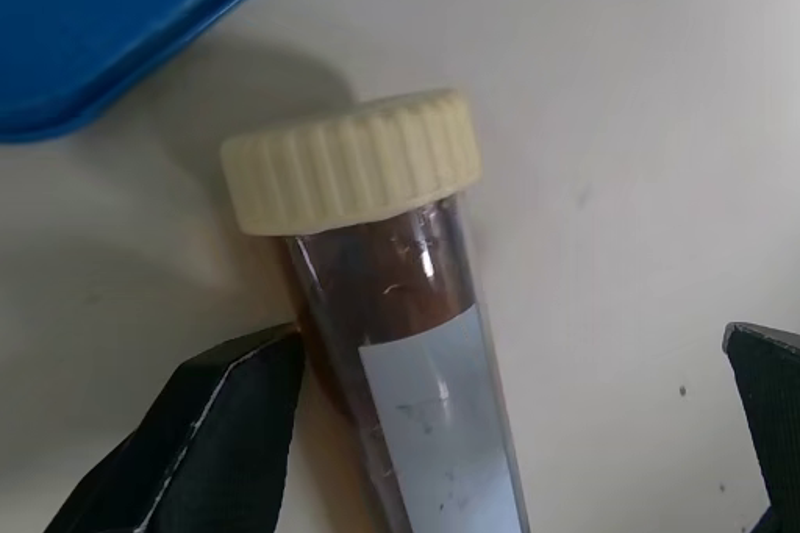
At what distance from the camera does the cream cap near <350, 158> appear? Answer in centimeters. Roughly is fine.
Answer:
The estimated depth of the cream cap near <350, 158> from the camera is 8cm.
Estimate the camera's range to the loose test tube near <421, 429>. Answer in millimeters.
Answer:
Seen from the camera, the loose test tube near <421, 429> lies at a depth of 93mm.
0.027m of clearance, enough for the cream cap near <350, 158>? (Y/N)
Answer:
Y
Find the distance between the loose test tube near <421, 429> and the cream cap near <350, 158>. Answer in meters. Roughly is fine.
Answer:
The cream cap near <350, 158> lies at a distance from the loose test tube near <421, 429> of about 0.04m.
